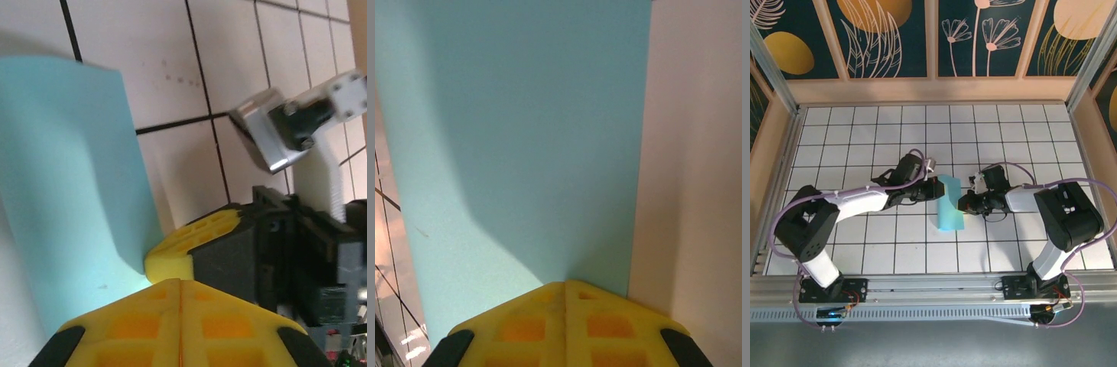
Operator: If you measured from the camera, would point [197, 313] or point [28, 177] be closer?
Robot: point [197, 313]
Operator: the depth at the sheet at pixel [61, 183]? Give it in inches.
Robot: 5.9
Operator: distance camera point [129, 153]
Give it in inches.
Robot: 7.0
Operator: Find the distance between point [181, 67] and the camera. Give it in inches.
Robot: 8.5
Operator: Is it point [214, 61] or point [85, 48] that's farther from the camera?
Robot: point [214, 61]
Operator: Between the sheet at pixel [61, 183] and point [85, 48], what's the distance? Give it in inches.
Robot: 3.0
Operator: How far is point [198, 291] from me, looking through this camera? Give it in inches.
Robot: 3.2
